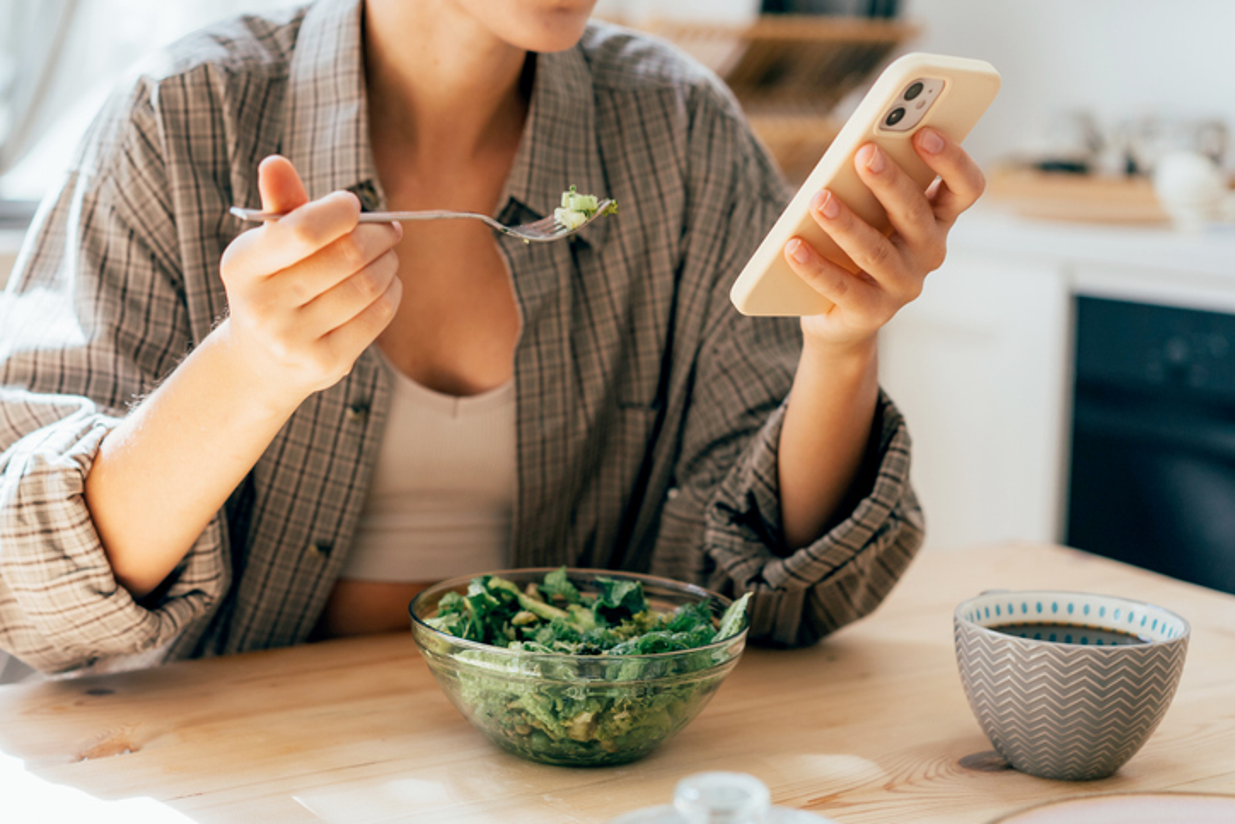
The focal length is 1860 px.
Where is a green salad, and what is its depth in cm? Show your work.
Pixel: (582, 664)
Opposite edges: (432, 661), (729, 667)
Size in pixels = √((729 - 432)² + (667 - 661)²) = 297 px
Physical size ≈ 13.4 cm
Distance = focal length × physical size / size in pixels = 1860 × 13.4 / 297 = 83.9 cm
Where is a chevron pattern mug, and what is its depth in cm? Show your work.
Pixel: (1068, 676)
Opposite edges: (957, 664), (1176, 686)
Size in pixels = √((1176 - 957)² + (686 - 664)²) = 220 px
Physical size ≈ 9.8 cm
Distance = focal length × physical size / size in pixels = 1860 × 9.8 / 220 = 82.9 cm
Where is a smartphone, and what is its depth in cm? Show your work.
Pixel: (836, 173)
Opposite edges: (744, 313), (962, 60)
Size in pixels = √((962 - 744)² + (313 - 60)²) = 334 px
Physical size ≈ 15.8 cm
Distance = focal length × physical size / size in pixels = 1860 × 15.8 / 334 = 88.0 cm
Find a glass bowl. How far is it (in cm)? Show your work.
Pixel: (575, 684)
Opposite edges: (429, 667), (718, 688)
Size in pixels = √((718 - 429)² + (688 - 667)²) = 290 px
Physical size ≈ 13.0 cm
Distance = focal length × physical size / size in pixels = 1860 × 13.0 / 290 = 83.4 cm
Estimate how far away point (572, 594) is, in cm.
93.7
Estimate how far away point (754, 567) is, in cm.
106.2
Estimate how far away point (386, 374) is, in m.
1.114
